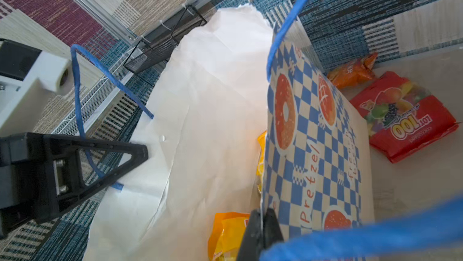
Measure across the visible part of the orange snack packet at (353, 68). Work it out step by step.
Actual size ~ 6.7 cm
Edges: (351, 60), (359, 83)
Size in the image = sqrt((359 - 351)**2 + (83 - 60)**2) = 24 px
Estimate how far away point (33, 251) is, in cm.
57.1
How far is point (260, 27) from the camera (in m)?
0.216
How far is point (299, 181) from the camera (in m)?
0.148
